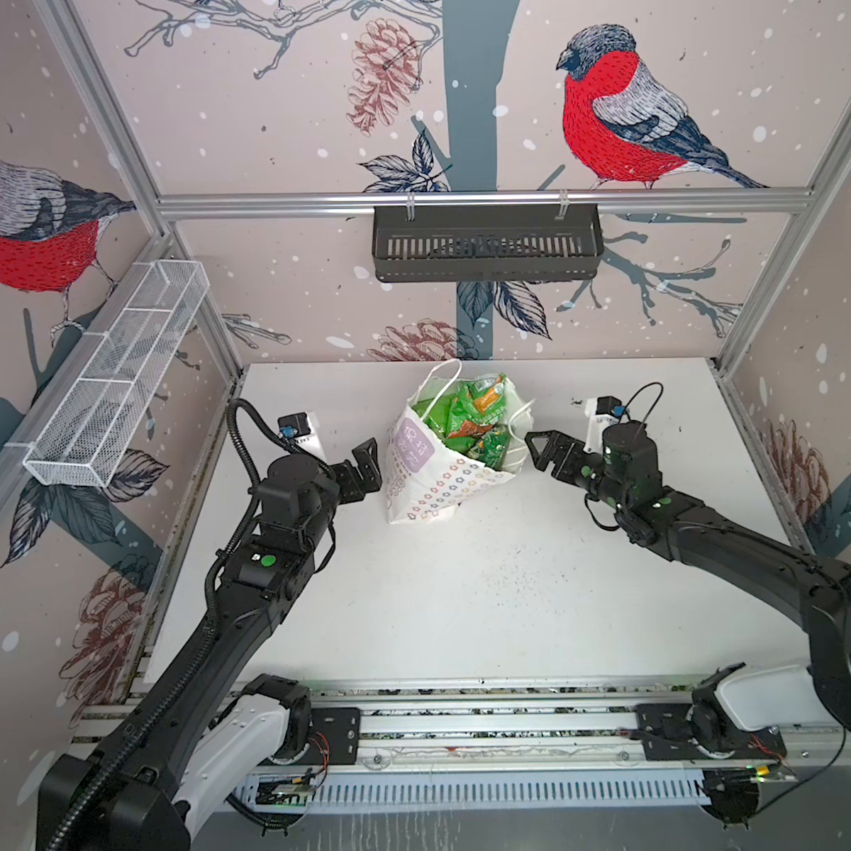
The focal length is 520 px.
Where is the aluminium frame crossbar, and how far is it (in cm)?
(175, 203), 93.5 cm
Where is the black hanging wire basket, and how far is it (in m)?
(446, 244), 1.076 m
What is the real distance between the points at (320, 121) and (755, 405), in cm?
105.8
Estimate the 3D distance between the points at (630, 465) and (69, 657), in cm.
84.5
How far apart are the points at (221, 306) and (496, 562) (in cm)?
80.2
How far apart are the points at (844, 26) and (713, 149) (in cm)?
21.7
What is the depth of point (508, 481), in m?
0.815
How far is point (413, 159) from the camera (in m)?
0.916
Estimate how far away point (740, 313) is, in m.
1.161
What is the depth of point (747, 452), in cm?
107.6
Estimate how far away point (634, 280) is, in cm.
110.0
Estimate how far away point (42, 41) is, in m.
0.713
